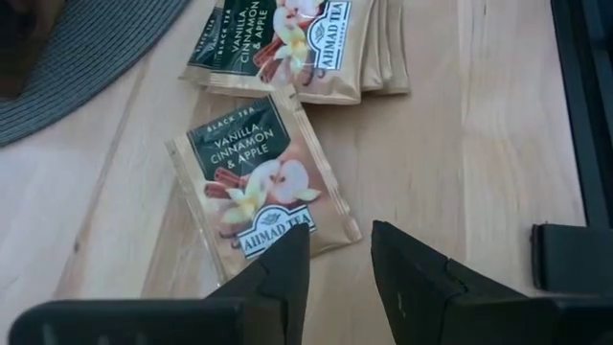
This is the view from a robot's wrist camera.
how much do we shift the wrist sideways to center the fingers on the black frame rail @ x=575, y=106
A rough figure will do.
Roughly 4 inches to the right.

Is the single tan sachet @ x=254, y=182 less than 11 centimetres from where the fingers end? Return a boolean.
true

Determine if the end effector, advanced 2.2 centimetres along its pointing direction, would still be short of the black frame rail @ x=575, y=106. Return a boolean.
true

